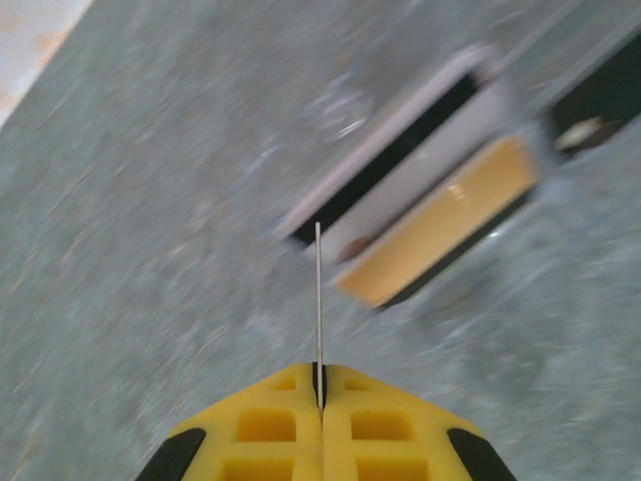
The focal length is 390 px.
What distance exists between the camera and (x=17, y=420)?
1.083ft

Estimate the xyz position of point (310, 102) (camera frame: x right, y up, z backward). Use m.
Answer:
(-0.009, 0.085, -0.248)

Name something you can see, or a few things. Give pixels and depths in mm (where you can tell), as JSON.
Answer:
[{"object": "dark card", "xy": [601, 95], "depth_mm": 191}, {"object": "thin card", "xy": [317, 302]}]

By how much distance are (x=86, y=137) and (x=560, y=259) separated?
34.9 cm

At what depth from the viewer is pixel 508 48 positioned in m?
0.208

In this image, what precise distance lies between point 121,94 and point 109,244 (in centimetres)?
11.8

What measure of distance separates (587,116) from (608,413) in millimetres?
144

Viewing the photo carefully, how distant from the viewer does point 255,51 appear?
0.264 m

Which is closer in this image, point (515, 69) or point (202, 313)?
point (515, 69)

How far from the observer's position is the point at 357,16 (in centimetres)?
24.0

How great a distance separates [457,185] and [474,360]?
106mm

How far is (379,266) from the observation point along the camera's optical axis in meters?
0.162

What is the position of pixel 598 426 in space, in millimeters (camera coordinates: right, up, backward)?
(131, -90, -185)

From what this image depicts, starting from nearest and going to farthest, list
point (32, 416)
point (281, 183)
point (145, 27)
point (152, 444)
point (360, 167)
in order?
point (360, 167)
point (281, 183)
point (152, 444)
point (145, 27)
point (32, 416)

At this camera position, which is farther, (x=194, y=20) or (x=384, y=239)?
(x=194, y=20)

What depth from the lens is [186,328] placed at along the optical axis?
0.896 ft

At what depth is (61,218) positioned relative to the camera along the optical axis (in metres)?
0.324

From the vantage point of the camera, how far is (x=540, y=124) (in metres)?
0.200
